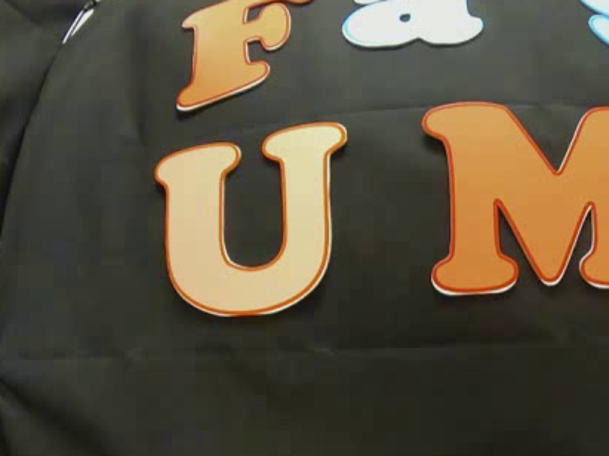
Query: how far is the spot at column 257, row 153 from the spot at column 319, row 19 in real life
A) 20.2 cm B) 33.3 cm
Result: B
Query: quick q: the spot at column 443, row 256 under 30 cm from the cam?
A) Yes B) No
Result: B
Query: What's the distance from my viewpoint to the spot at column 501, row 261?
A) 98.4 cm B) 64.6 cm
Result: B
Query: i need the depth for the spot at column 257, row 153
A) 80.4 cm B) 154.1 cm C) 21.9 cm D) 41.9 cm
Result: A
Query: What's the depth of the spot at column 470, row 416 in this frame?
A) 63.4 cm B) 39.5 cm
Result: A
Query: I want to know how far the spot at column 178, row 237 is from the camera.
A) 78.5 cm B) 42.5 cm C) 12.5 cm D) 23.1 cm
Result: A
